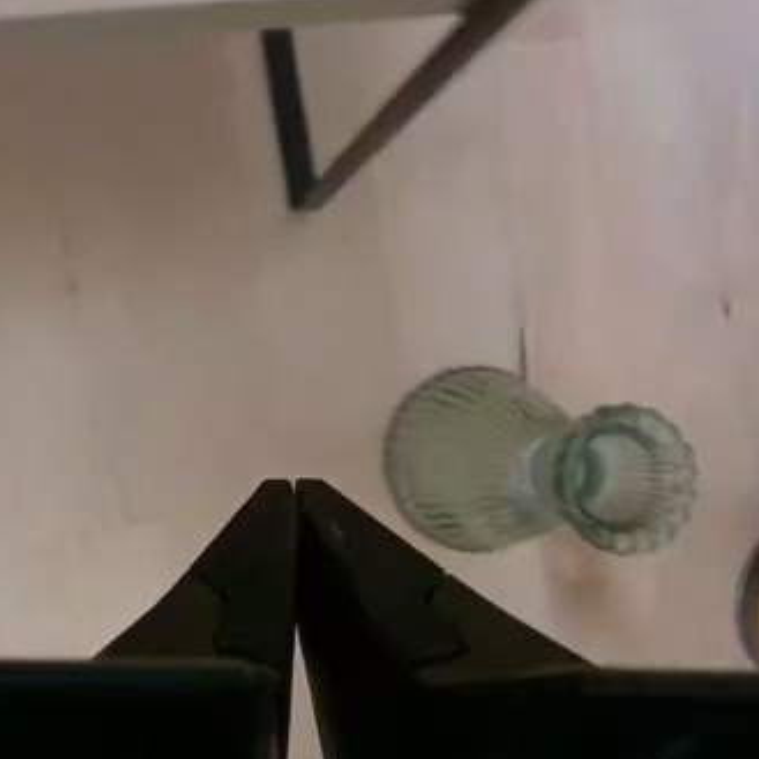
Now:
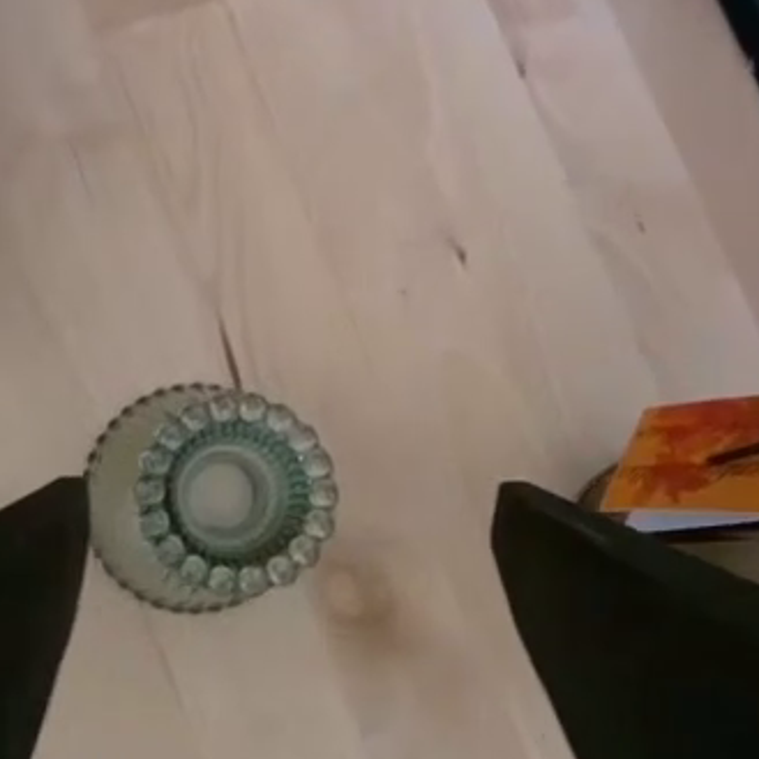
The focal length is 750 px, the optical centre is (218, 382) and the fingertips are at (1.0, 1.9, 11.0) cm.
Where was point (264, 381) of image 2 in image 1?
[544, 376]
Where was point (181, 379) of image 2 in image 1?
[484, 361]
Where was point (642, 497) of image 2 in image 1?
out of view
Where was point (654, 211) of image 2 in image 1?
out of view
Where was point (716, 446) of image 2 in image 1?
out of view
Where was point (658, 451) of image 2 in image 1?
out of view
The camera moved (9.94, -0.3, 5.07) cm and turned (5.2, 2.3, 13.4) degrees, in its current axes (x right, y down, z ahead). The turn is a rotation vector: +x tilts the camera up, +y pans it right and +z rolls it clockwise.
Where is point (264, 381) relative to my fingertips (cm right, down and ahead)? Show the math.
In image 1: (544, 376)
Lens distortion: small
With the camera's turn undone = (544, 376) rotated by (-5.2, -2.3, -13.4) degrees = (507, 372)
Shift in x = 507 - 264 = 243 px
Pixels from centre = 507 - 218 = 289 px
Depth = (focal length * move right - pixels from centre * move ahead) / shift = (750 * 9.94 - 289 * 5.07) / 243 = (7455 - 1465.23) / 243 = 5989.77 / 243 = 24.6 cm
Right of the camera = (x - centre x) * depth / focal length = (264 - 218) * 24.6 / 750 = 1.5 cm
Down from the camera = (y - centre y) * depth / focal length = (381 - 382) * 24.6 / 750 = 0.0 cm
From the fingertips = (right, down, depth) - fingertips = (1.5, 0.0, 24.6) - (1.0, 1.9, 11.0) = (0.5, -1.9, 13.6) cm
Between the fingers? no
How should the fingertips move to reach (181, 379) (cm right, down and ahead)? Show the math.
In image 1: (484, 361)
Lens distortion: small
With the camera's turn undone = (484, 361) rotated by (-5.2, -2.3, -13.4) degrees = (446, 372)
Shift in x = 446 - 181 = 265 px
Pixels from centre = 446 - 218 = 228 px
Depth = (focal length * move right - pixels from centre * move ahead) / shift = (750 * 9.94 - 228 * 5.07) / 265 = (7455 - 1155.96) / 265 = 6299.04 / 265 = 23.8 cm
Right of the camera = (x - centre x) * depth / focal length = (181 - 218) * 23.8 / 750 = -1.2 cm
Down from the camera = (y - centre y) * depth / focal length = (379 - 382) * 23.8 / 750 = -0.1 cm
From the fingertips = (right, down, depth) - fingertips = (-1.2, -0.1, 23.8) - (1.0, 1.9, 11.0) = (-2.2, -2.0, 12.8) cm
Between the fingers? no
